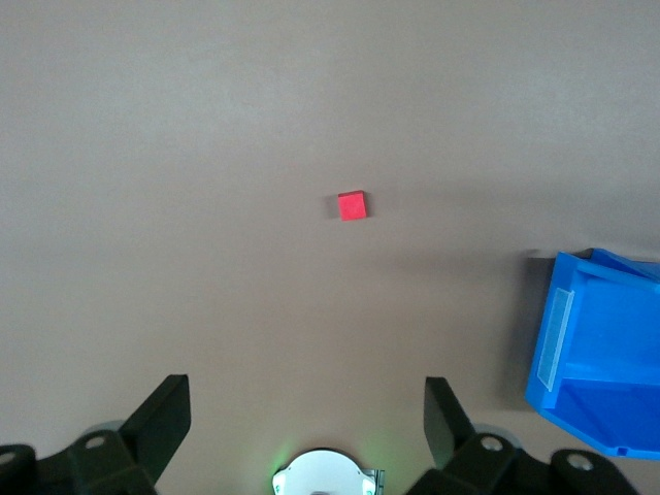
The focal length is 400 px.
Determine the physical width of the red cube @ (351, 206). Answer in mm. 42 millimetres, roughly.
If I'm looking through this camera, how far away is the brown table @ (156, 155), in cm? The camera is 59.0 centimetres from the brown table @ (156, 155).
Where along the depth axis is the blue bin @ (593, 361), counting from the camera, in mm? Estimated at 634 millimetres.
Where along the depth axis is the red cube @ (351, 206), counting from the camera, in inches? It's roughly 22.4 inches from the lens.
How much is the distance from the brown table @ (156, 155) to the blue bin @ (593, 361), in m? approx 0.752 metres
